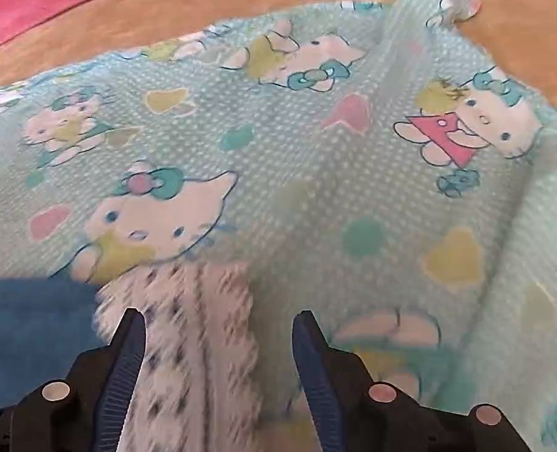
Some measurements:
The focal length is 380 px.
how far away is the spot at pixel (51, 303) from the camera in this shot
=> 171 millimeters.
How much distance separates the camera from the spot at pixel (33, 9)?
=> 509 millimeters.
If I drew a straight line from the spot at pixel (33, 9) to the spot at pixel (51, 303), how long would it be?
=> 655 millimeters.
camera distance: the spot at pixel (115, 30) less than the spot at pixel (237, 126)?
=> No.
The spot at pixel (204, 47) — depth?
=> 313 millimeters.
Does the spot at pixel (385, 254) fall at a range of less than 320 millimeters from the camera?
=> Yes.
